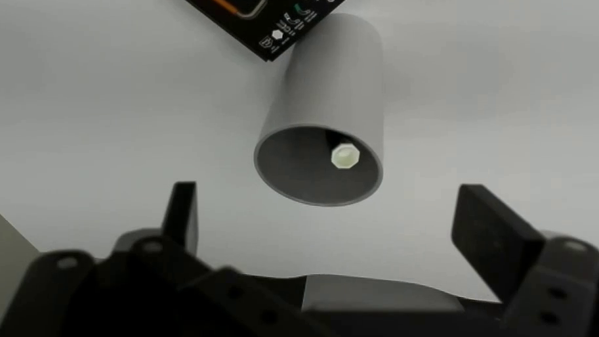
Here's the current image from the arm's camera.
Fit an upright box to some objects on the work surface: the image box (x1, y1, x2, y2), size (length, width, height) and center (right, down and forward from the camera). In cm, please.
gray cylindrical cup: [254, 14, 384, 206], [8.0, 8.0, 14.0], [2.0, -4.4, 35.2] cm

